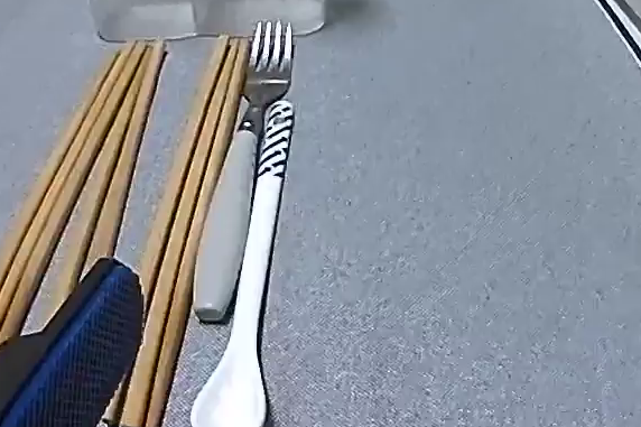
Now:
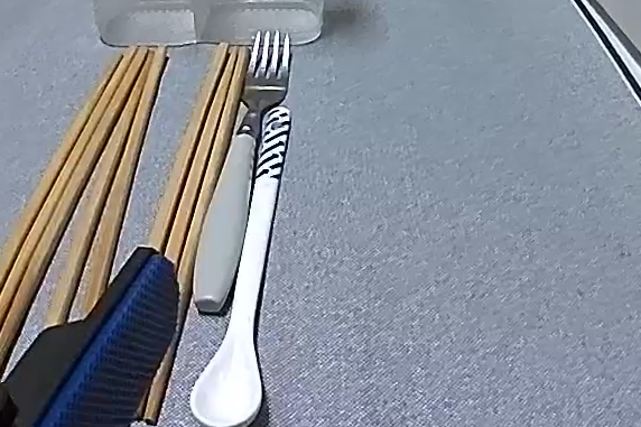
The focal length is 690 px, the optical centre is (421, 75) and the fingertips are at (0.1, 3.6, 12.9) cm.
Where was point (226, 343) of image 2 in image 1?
[229, 354]
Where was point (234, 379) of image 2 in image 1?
[237, 392]
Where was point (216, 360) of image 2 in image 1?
[219, 372]
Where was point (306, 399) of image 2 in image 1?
[314, 412]
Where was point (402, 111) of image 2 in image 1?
[411, 102]
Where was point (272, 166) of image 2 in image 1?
[275, 164]
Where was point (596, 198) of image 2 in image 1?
[615, 191]
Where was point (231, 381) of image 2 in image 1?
[233, 395]
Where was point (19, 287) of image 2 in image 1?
[14, 297]
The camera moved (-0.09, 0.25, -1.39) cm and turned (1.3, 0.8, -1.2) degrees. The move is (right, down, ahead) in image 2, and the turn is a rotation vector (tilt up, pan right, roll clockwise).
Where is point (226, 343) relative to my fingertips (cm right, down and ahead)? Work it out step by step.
Same point in image 1: (229, 354)
Lens distortion: large, but it has little effect on this depth
Corrected for the turn = (229, 354) rotated by (-1.3, -0.8, 1.2) degrees = (211, 369)
Disparity in y = 369 - 343 = 26 px
Pixels from centre = 369 - 75 = 294 px
Depth = (focal length * move down - pixels from centre * move ahead) / disparity = (690 * 0.25 - 294 * (-1.39)) / 26 = (172.5 - (-408.66)) / 26 = 581.16 / 26 = 22.4 cm
Right of the camera: about -6.8 cm
Down from the camera: about 9.5 cm
From the fingertips = (right, down, depth) - fingertips = (-6.8, 9.5, 22.4) - (0.1, 3.6, 12.9) = (-6.9, 5.9, 9.5) cm
Would closing now pinch that exact spot? no
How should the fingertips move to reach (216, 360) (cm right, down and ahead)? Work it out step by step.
Same point in image 1: (219, 372)
Lens distortion: large, but it has little effect on this depth
Corrected for the turn = (219, 372) rotated by (-1.3, -0.8, 1.2) degrees = (200, 388)
Disparity in y = 388 - 360 = 28 px
Pixels from centre = 388 - 75 = 313 px
Depth = (focal length * move down - pixels from centre * move ahead) / disparity = (690 * 0.25 - 313 * (-1.39)) / 28 = (172.5 - (-435.07)) / 28 = 607.57 / 28 = 21.7 cm
Right of the camera: about -7.1 cm
Down from the camera: about 9.9 cm
From the fingertips = (right, down, depth) - fingertips = (-7.1, 9.9, 21.7) - (0.1, 3.6, 12.9) = (-7.2, 6.3, 8.8) cm
Would closing now pinch that exact spot? no
